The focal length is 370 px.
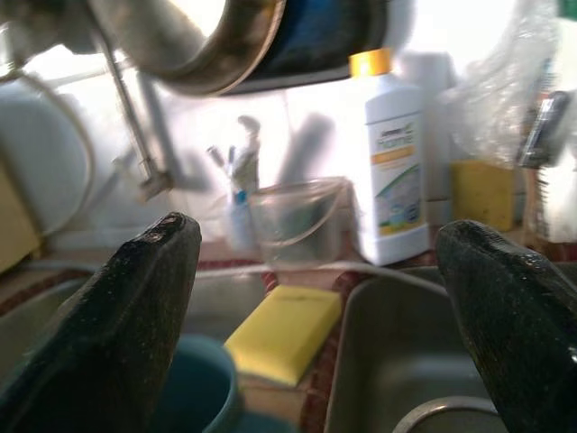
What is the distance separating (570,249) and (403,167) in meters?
0.20

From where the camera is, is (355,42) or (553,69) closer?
(553,69)

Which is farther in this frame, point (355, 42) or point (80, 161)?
point (80, 161)

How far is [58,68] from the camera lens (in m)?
0.54

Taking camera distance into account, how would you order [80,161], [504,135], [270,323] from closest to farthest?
[270,323], [504,135], [80,161]

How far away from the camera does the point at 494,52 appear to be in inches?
13.13

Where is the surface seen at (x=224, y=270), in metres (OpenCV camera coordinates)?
(-0.087, 0.076, 0.491)

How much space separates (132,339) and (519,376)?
0.230 ft

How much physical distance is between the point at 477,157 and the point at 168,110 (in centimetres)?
41.3

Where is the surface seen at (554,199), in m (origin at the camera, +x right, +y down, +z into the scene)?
(0.278, -0.015, 0.378)

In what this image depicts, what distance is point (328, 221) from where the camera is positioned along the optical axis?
41.3 cm

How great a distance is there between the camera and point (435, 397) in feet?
1.37

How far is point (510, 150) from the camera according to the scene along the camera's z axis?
36.0cm

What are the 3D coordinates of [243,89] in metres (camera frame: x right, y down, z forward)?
(-0.059, -0.161, 0.471)

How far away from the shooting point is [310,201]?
40.0cm

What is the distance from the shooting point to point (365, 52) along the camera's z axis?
36.3cm

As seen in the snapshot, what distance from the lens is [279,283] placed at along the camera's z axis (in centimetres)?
43.3

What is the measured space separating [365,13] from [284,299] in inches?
11.96

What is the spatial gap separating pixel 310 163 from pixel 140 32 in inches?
10.30

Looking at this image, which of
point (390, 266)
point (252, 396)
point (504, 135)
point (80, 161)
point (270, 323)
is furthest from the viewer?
point (80, 161)

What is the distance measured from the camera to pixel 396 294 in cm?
42.5

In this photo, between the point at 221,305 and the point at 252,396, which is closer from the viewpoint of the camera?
the point at 252,396

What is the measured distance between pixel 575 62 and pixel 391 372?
37.2 cm
